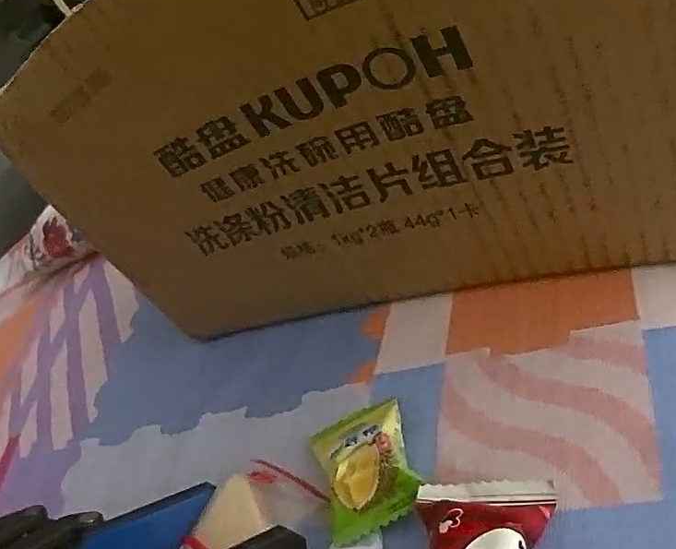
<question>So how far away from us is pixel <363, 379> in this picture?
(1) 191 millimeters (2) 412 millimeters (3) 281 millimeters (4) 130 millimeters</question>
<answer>(1)</answer>
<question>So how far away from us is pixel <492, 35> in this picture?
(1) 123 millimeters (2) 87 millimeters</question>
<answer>(1)</answer>
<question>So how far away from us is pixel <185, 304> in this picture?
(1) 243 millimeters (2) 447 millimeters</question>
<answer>(1)</answer>
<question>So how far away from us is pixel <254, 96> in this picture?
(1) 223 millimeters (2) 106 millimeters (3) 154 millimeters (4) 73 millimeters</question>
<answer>(3)</answer>
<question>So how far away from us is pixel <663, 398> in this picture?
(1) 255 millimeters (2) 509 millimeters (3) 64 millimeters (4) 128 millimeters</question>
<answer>(4)</answer>
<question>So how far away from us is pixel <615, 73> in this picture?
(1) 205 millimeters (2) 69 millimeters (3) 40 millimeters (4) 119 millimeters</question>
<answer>(4)</answer>
